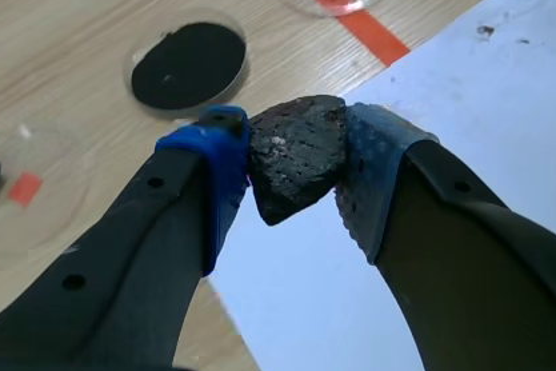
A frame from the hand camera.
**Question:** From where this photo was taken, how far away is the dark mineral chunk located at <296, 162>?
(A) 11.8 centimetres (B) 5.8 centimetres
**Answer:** A

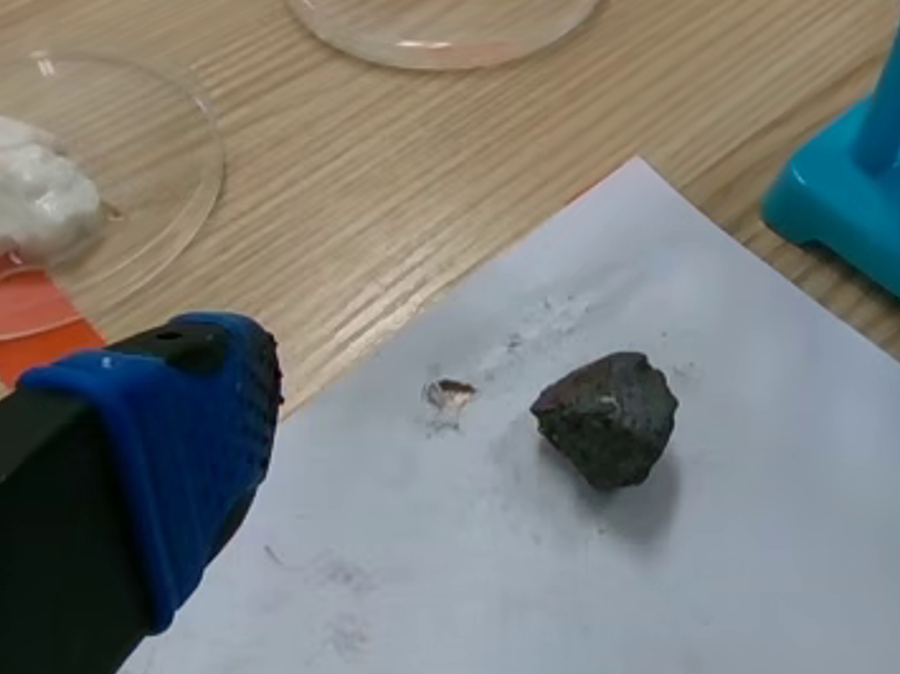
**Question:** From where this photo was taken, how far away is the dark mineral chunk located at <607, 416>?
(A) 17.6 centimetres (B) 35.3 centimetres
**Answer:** A

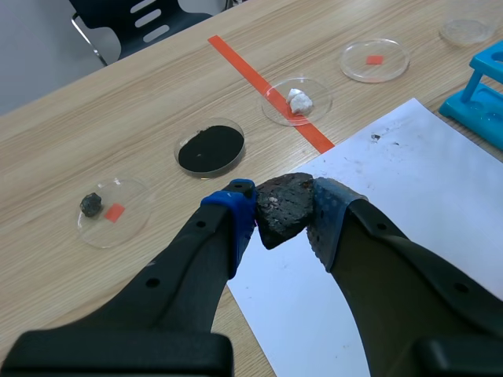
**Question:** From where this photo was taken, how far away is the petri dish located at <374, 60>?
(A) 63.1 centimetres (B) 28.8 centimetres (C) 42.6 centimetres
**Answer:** C

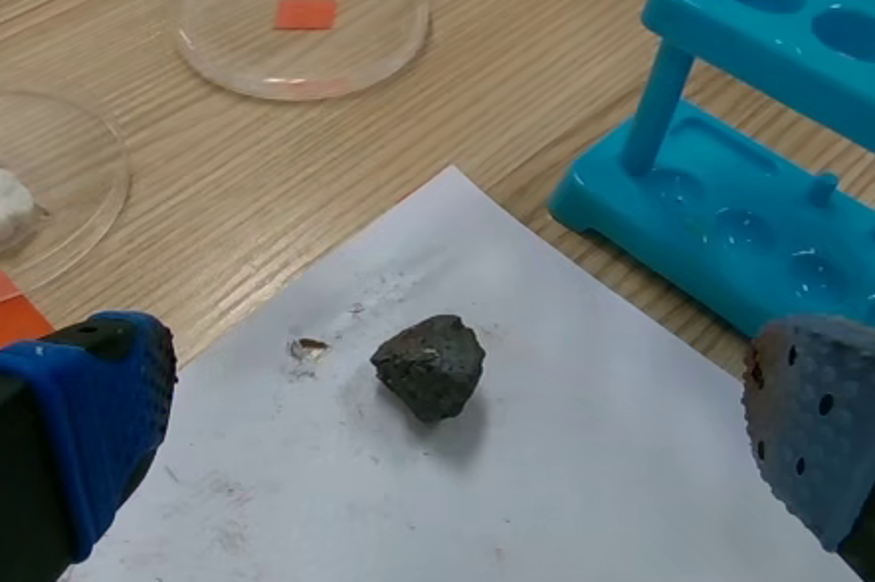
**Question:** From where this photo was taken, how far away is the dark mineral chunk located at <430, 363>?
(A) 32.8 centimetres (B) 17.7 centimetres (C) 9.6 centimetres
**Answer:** B

